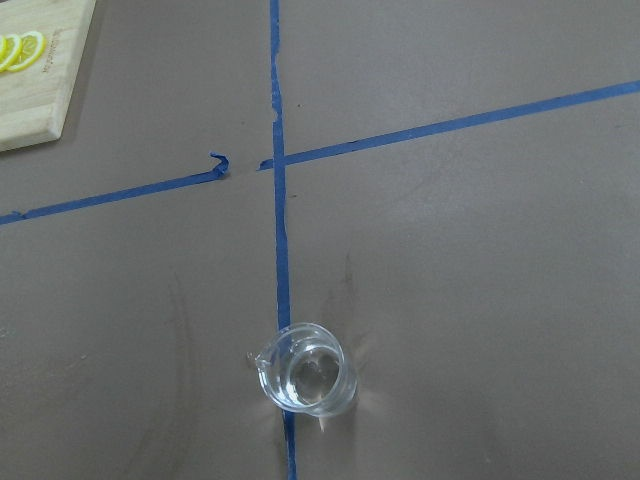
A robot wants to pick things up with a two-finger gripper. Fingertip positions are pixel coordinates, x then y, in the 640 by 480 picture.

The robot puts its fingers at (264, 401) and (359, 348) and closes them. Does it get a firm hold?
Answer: Yes

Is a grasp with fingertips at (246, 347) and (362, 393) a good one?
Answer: Yes

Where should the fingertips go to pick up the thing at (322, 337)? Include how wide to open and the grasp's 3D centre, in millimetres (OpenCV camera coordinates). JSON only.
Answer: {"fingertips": [[260, 396], [355, 338]], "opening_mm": 70, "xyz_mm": [-8, 82, 295]}

